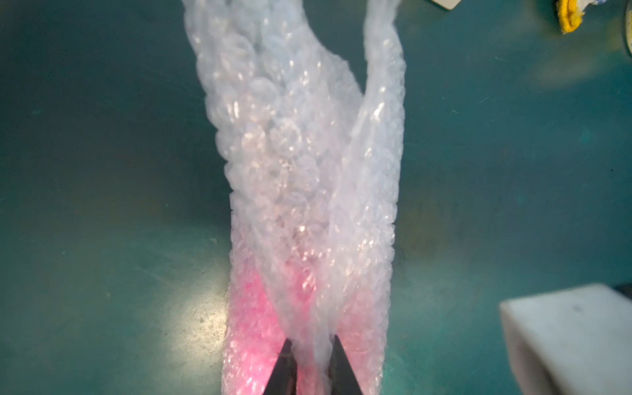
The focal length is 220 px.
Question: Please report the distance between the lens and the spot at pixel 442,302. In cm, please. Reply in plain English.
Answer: Looking through the camera, the spot at pixel 442,302 is about 22.2cm away.

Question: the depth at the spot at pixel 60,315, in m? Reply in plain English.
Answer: Seen from the camera, the spot at pixel 60,315 lies at a depth of 0.136m.

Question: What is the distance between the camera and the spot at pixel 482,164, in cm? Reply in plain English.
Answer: The spot at pixel 482,164 sits 21.4cm from the camera.

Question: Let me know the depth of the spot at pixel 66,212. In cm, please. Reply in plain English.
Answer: The distance from the camera to the spot at pixel 66,212 is 13.0cm.

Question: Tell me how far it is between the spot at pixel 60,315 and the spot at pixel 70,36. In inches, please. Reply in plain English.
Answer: distance from the spot at pixel 60,315 to the spot at pixel 70,36 is roughly 6.0in

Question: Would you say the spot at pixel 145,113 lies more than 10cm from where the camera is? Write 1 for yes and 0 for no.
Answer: 1

